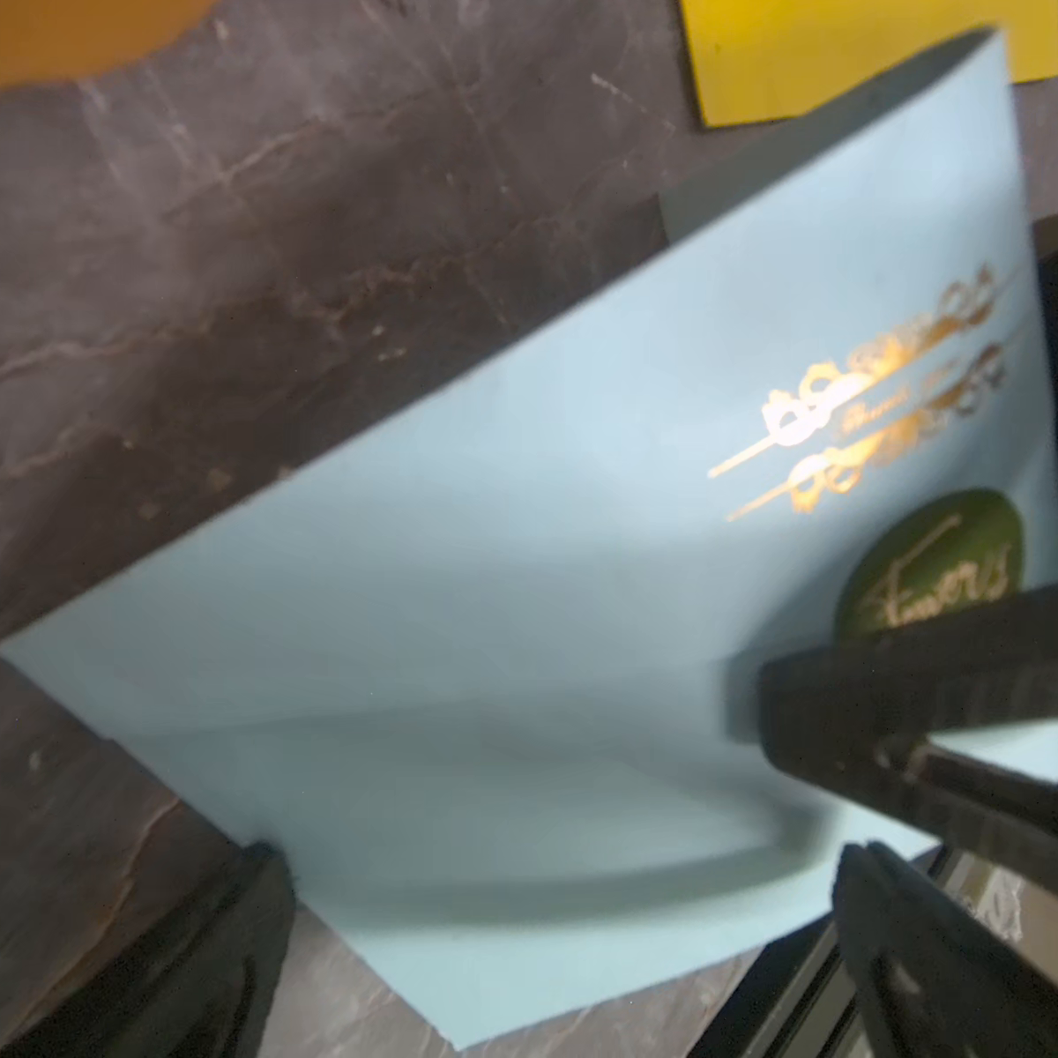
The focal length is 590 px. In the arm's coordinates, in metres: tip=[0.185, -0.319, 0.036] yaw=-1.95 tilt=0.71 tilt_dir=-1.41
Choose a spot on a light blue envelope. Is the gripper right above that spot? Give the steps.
Light blue envelope: at (709, 482)
Spot straight below the gripper: (474, 789)
Gap right in the image ≈ 0.008 m
Gap up in the image ≈ 0.059 m
Image right, in the arm's axes = (cos(yaw), sin(yaw)) = (cos(-1.95), sin(-1.95)) = (-0.370, -0.929)
Image up, in the arm's axes = (-sin(yaw), cos(yaw)) = (0.929, -0.370)
Move = gap right × image right + gap up × image up = 0.008 × (-0.370, -0.929) + 0.059 × (0.929, -0.370) = (0.052, -0.029) m
Goal = tip + move = (0.185, -0.319) + (0.052, -0.029) = (0.237, -0.348) m
Distance to move = √(0.052² + (-0.029)²) = 0.060 m
Lined up (within 0.02 m)? 0.060 ≥ 0.02, so no
